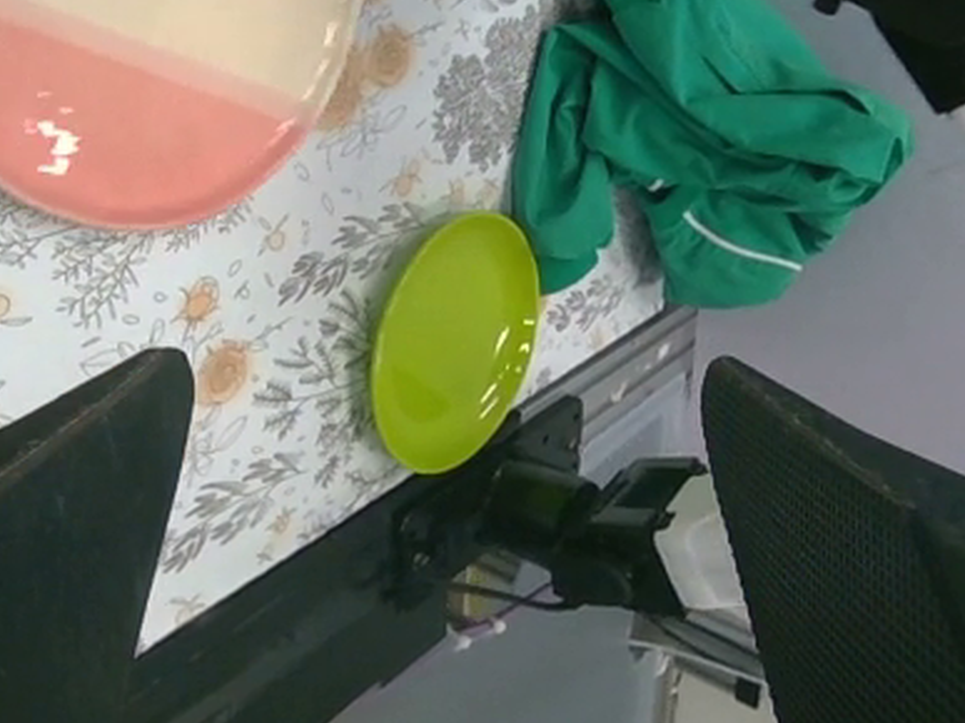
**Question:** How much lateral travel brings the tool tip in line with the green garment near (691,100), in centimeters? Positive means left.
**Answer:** -14.0

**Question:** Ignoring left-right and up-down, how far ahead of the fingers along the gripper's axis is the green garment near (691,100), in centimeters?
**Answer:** 34.4

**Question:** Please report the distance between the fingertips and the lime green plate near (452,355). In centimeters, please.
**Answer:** 41.6

